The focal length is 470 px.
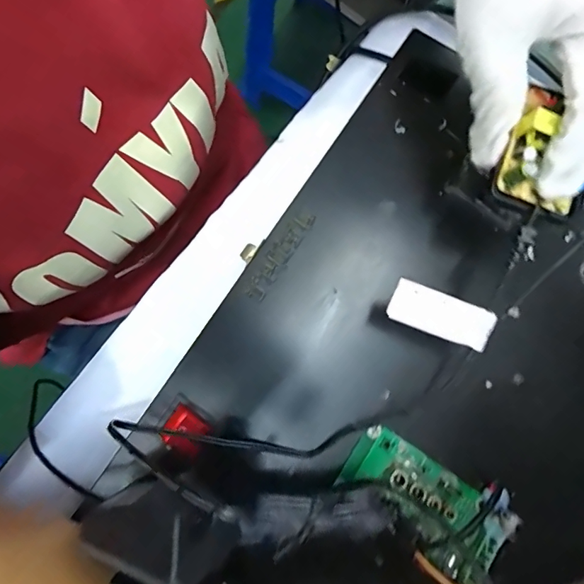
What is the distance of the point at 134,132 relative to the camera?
261 mm

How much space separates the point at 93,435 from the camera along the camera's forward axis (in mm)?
298

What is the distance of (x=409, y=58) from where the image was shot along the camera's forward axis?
0.920 ft

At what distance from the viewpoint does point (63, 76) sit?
0.213 metres

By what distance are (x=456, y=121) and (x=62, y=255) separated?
0.241 meters

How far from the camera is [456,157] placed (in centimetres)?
27.0

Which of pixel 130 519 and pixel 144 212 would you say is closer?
pixel 130 519

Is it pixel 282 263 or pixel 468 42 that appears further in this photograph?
pixel 282 263

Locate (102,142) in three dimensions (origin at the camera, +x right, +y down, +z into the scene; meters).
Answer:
(-0.107, -0.084, 0.251)

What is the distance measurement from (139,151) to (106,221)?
46 mm

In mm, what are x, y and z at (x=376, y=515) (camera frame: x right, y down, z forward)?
(36, 96, 214)

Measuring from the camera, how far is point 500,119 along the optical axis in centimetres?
21.1

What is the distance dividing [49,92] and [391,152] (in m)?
0.189

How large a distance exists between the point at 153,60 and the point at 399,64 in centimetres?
14.7

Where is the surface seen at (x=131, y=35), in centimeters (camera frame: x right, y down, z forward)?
(-8.1, -12.9, 22.1)

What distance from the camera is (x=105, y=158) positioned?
0.257 meters

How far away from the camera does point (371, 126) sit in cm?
27.9

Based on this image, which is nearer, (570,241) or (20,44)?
(20,44)

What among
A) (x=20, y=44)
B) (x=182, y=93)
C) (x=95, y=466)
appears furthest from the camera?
(x=95, y=466)

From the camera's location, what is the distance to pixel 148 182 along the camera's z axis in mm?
287

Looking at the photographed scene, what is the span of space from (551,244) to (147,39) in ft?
0.809

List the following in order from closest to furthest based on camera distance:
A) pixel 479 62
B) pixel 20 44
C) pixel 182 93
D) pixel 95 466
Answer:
1. pixel 20 44
2. pixel 479 62
3. pixel 182 93
4. pixel 95 466

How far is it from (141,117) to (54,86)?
0.053m
